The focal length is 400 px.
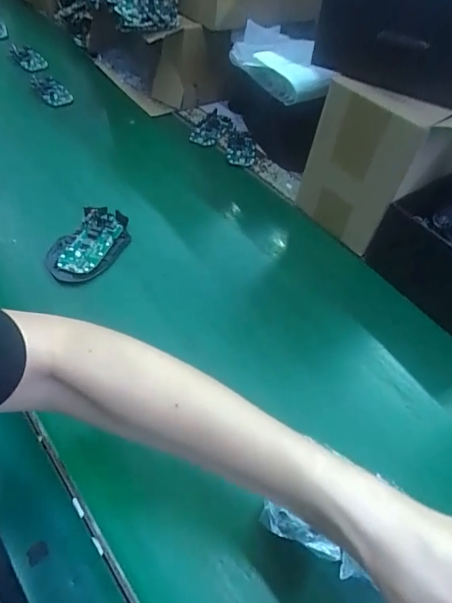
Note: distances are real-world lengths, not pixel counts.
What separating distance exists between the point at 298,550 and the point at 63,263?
0.363 m

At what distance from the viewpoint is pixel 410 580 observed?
15.7 centimetres

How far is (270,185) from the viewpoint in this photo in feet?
1.904

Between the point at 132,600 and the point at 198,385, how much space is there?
0.181 meters

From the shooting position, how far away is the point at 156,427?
0.212m

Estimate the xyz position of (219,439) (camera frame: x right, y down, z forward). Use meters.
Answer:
(-0.003, 0.070, 0.203)

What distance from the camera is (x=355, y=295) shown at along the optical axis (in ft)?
1.534

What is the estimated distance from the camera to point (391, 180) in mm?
418

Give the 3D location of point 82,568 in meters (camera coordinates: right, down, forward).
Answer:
(-0.102, 0.189, 0.282)

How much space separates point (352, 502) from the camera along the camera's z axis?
17.3 centimetres

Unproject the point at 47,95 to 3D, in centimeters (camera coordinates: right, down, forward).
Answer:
(-30.9, -35.8, 69.0)

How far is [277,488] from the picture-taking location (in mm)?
194

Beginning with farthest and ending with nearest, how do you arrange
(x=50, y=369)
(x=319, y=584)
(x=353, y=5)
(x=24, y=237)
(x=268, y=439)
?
(x=24, y=237) → (x=353, y=5) → (x=319, y=584) → (x=50, y=369) → (x=268, y=439)

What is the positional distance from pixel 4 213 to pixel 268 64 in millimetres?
434

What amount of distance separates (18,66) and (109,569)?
874mm

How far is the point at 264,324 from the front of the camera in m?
0.472

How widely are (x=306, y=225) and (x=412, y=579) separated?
0.423 meters

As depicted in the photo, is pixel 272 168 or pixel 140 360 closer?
pixel 140 360

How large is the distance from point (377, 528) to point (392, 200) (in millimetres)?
355

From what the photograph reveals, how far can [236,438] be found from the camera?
0.200 m

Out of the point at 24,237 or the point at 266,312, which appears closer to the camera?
the point at 266,312

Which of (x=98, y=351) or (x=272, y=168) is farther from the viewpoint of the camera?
(x=272, y=168)

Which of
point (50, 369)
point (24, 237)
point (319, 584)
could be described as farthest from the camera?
point (24, 237)
